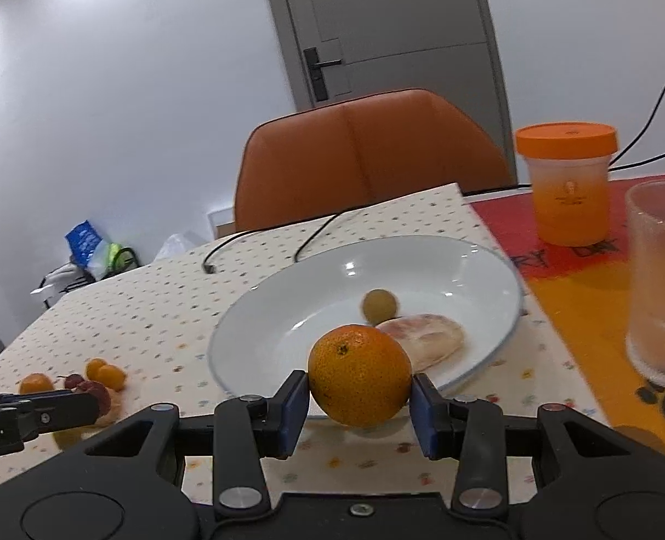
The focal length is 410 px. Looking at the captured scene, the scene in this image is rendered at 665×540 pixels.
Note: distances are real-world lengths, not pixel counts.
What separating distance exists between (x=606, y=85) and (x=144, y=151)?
1832 millimetres

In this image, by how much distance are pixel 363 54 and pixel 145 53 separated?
3.236ft

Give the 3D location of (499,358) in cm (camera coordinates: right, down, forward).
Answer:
(9.9, 5.3, 22.6)

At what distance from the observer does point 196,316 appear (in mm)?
392

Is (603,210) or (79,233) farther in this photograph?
(79,233)

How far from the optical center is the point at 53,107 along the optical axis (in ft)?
5.352

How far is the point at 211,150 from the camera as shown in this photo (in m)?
1.715

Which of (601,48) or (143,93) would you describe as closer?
(601,48)

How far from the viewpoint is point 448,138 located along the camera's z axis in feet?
2.203

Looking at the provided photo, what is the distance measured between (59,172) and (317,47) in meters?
1.457

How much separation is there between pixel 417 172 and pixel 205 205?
134.6 centimetres

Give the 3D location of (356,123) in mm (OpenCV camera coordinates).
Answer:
(40, -266, 710)

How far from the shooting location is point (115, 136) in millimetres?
1696

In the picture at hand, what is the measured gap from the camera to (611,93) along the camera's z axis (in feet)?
2.641

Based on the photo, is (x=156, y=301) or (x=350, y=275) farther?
(x=156, y=301)

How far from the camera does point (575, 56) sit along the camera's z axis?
906 millimetres

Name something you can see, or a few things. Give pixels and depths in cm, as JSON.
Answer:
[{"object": "orange", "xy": [359, 382], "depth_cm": 12.5}]

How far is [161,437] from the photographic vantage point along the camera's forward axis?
7.5 cm
